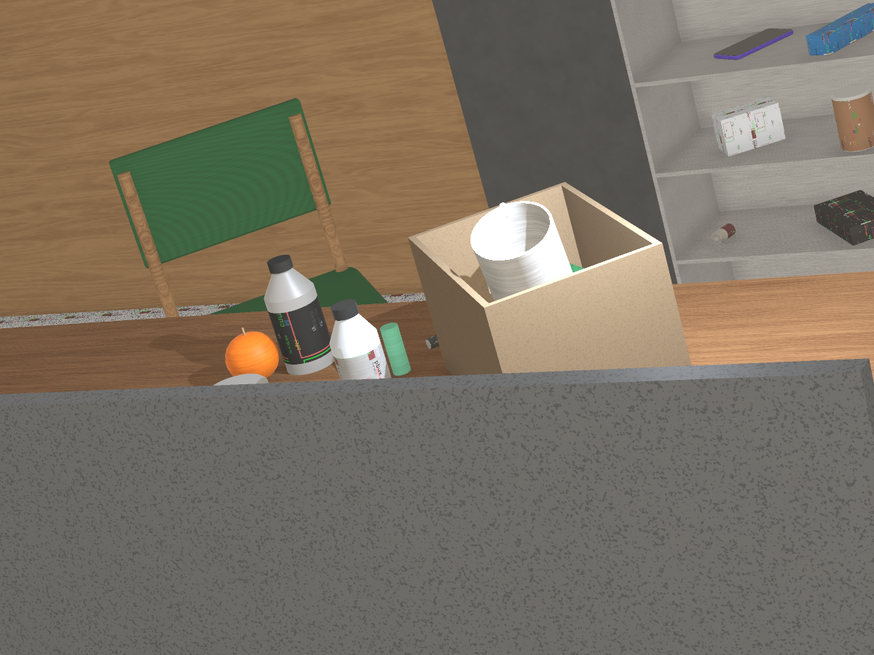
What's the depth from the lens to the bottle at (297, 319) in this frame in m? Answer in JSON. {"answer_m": 2.30}
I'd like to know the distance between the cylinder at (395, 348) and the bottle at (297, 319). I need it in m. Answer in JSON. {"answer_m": 0.15}
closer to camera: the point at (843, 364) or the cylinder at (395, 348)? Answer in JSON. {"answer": "point at (843, 364)"}
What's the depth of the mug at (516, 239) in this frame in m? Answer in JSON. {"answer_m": 2.04}
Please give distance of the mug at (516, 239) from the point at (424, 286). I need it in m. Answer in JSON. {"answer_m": 0.18}
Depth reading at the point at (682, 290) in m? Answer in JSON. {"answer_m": 2.25}
